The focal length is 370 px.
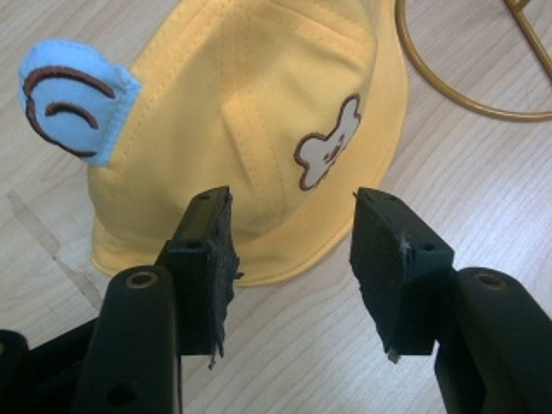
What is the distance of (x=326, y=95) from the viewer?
155 millimetres

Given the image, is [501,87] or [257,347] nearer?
[257,347]

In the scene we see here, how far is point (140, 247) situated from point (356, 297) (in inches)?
5.09

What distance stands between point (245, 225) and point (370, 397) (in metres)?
0.13

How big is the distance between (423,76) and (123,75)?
0.679 ft

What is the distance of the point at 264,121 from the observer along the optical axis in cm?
15.2

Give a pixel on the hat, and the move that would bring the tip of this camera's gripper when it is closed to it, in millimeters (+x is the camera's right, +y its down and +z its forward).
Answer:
(256, 130), offset (-13, -38, 38)

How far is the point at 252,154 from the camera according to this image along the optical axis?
0.496 feet

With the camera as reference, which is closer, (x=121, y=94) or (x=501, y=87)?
(x=121, y=94)

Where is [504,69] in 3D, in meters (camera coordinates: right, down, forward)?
(0.154, -0.093, 0.259)

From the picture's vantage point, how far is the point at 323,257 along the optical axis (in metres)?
0.23

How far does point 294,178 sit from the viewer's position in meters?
0.17

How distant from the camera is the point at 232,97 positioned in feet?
0.49

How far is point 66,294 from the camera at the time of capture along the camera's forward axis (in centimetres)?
23.1

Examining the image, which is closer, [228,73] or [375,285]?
[375,285]

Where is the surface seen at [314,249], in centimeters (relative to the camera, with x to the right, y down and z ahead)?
(2.3, 2.5, 22.6)

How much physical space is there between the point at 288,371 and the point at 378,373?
0.171 feet

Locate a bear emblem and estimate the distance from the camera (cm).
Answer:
(328, 144), 16.7 cm

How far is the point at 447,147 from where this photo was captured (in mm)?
248
